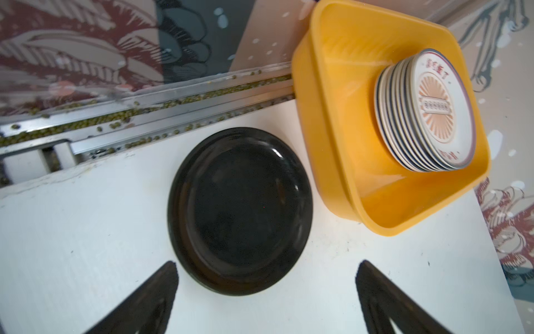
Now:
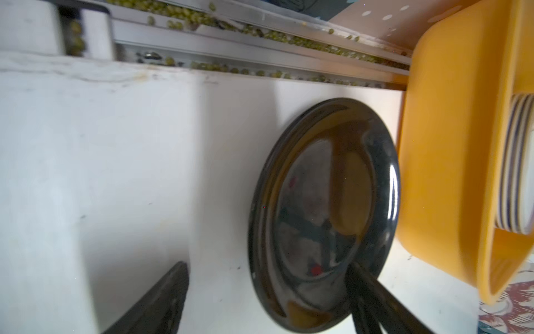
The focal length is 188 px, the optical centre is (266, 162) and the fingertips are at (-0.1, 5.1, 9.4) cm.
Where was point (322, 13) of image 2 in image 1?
[219, 71]
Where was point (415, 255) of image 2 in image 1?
[341, 216]
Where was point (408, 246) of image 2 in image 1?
[333, 211]
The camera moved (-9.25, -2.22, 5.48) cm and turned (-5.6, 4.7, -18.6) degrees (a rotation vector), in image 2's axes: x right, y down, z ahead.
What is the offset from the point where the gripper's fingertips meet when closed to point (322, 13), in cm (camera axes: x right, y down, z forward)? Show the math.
Match in image 1: (219, 71)
Lens distortion: small
With the camera's turn undone = (219, 71) rotated by (5.6, -4.7, 18.6) degrees = (237, 32)
Shift in x = 237 − 322 = -85 px
Pixels from centre = 237 − 266 = -29 px
Depth = (focal length × move right − pixels from centre × move ahead) ÷ shift = (188 × (-9.25) − (-29) × 5.48) ÷ (-85) = (-1739 − (-158.92)) ÷ (-85) = -1580.08 ÷ (-85) = 18.6 cm
Right of the camera ≈ 5.6 cm
Down from the camera ≈ -13.8 cm
From the fingertips = (right, down, depth) − fingertips = (5.6, -13.8, 18.6) − (-0.1, 5.1, 9.4) = (5.7, -18.9, 9.2) cm
Between the fingers? no
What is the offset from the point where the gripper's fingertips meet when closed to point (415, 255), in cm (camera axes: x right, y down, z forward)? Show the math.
Match in image 1: (341, 216)
Lens distortion: small
With the camera's turn undone = (341, 216) rotated by (5.6, -4.7, 18.6) degrees = (305, 213)
Shift in x = 305 − 415 = -110 px
Pixels from centre = 305 − 266 = 39 px
Depth = (focal length × move right − pixels from centre × move ahead) ÷ shift = (188 × (-9.25) − 39 × 5.48) ÷ (-110) = (-1739 − 213.72) ÷ (-110) = -1952.72 ÷ (-110) = 17.8 cm
Right of the camera ≈ 14.2 cm
Down from the camera ≈ 8.1 cm
From the fingertips = (right, down, depth) − fingertips = (14.2, 8.1, 17.8) − (-0.1, 5.1, 9.4) = (14.3, 3.0, 8.4) cm
Between the fingers? no
